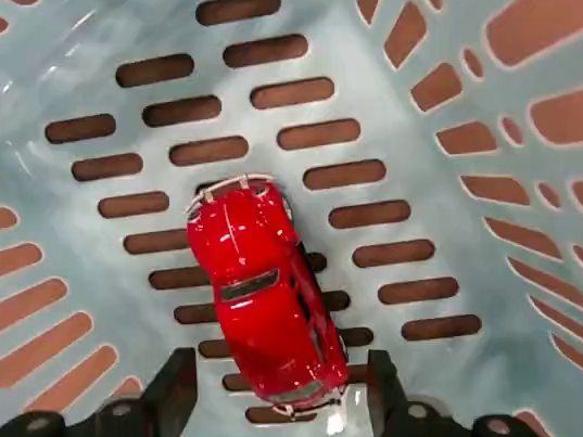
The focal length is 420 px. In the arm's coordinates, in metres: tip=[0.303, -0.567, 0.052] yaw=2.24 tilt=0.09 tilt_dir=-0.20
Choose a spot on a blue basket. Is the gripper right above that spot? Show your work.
Blue basket: pixel (467, 191)
Going straight down, the gripper lands at: (284, 363)
Offset right in the picture ≈ 0.073 m
Offset up in the picture ≈ 0.061 m
Picture right, in the arm's axes = (cos(yaw), sin(yaw)) = (cos(2.24), sin(2.24)) = (-0.620, 0.784)
Picture up, in the arm's axes = (-sin(yaw), cos(yaw)) = (-0.784, -0.620)
Move = offset right * picture right + offset up * picture up = 0.073 * (-0.620, 0.784) + 0.061 * (-0.784, -0.620) = (-0.093, 0.019) m
New position = tip + move = (0.303, -0.567) + (-0.093, 0.019) = (0.210, -0.548) m
Length of the move = sqrt((-0.093)^2 + 0.019^2) = 0.095 m
Lined up (within 0.02 m)? 0.095 >= 0.02, so no
